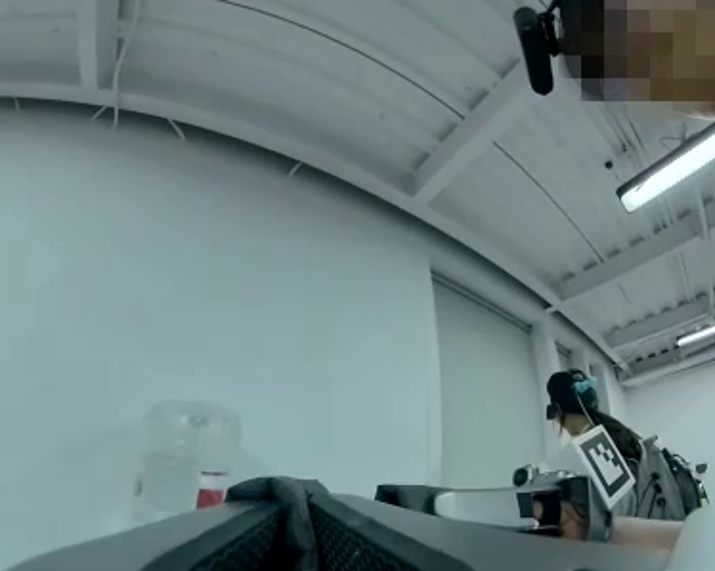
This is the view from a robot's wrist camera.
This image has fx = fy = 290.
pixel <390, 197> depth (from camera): 1.82 meters
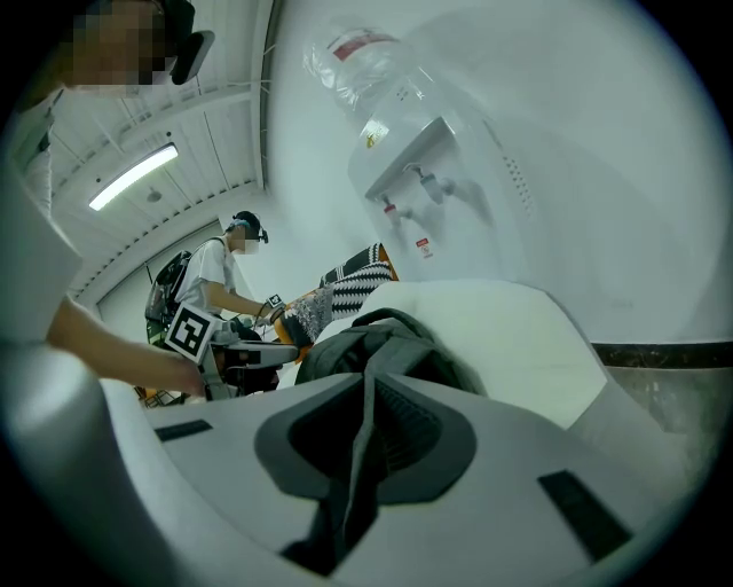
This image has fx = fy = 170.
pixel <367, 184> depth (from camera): 0.36 meters
